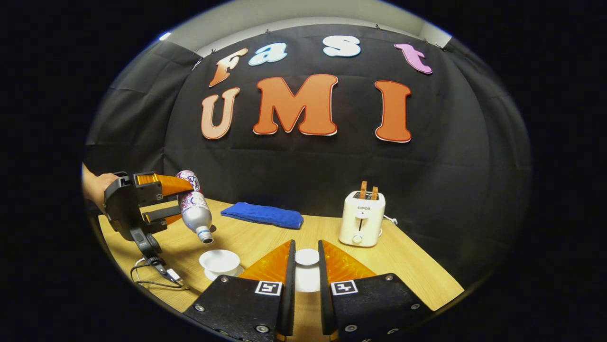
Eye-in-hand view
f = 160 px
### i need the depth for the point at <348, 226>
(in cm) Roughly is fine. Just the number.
40

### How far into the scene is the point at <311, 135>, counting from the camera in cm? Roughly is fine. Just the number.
58

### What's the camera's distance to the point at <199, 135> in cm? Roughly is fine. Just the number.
71

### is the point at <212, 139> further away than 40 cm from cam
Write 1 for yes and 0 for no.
1

